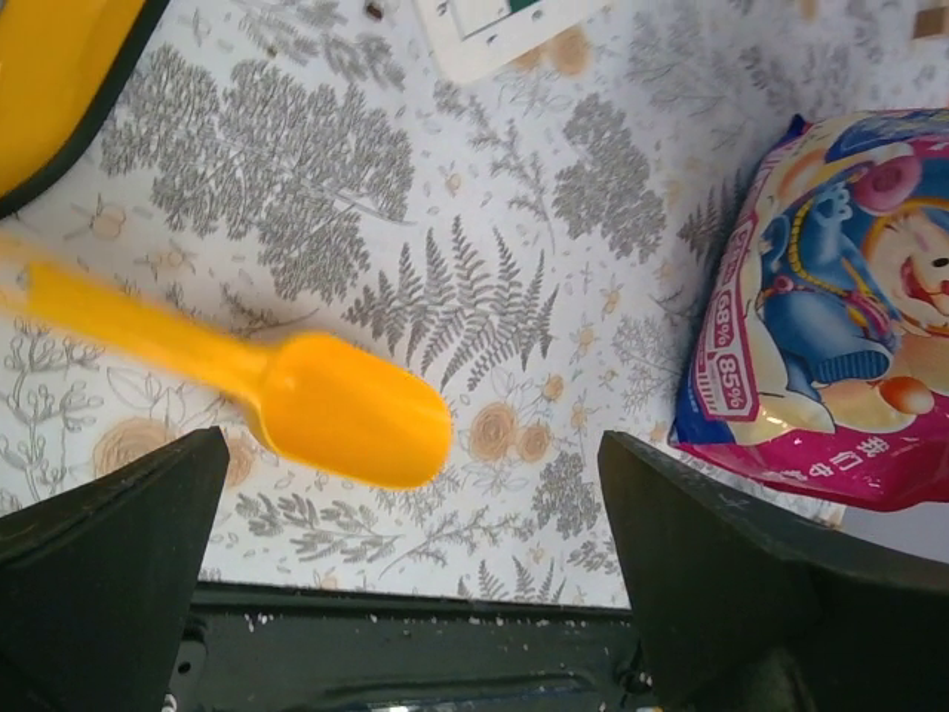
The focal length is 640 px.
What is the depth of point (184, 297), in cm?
28.7
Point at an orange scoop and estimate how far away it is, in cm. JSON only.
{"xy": [325, 386], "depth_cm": 29.3}
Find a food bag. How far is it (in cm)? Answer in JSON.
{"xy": [862, 392], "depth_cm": 38.2}
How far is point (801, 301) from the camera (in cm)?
40.1
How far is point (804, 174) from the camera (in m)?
0.406
